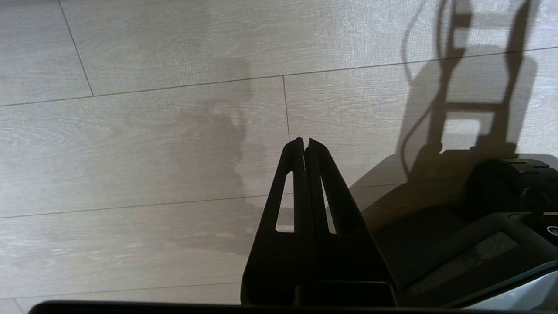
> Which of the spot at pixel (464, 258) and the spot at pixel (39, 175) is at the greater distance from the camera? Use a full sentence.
Looking at the spot at pixel (464, 258) and the spot at pixel (39, 175), the one further back is the spot at pixel (39, 175).
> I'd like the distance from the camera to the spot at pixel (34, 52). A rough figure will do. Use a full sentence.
Seen from the camera, the spot at pixel (34, 52) lies at a depth of 400 mm.
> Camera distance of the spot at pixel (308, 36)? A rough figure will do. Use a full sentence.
The spot at pixel (308, 36) sits 388 mm from the camera.
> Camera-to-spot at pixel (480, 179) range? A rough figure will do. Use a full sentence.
Judging by eye, the spot at pixel (480, 179) is 441 mm from the camera.
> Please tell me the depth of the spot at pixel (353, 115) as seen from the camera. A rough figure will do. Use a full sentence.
From where the picture was taken, the spot at pixel (353, 115) is about 434 mm away.
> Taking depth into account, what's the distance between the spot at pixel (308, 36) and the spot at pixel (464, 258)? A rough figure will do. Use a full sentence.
The distance separating the spot at pixel (308, 36) and the spot at pixel (464, 258) is roughly 326 mm.
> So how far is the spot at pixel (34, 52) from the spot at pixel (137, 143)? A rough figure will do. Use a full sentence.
Measured in 3D, the distance from the spot at pixel (34, 52) to the spot at pixel (137, 143) is 184 mm.
